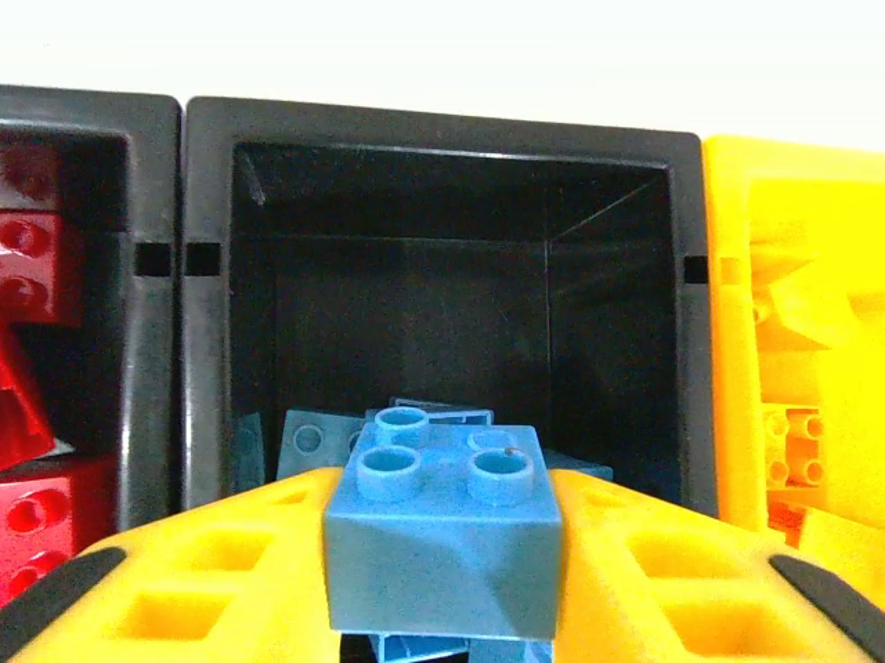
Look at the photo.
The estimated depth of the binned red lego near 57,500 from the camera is 13.2 cm.
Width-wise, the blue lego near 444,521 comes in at 3.2 cm.
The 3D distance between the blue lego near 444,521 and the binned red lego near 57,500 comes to 11.4 cm.
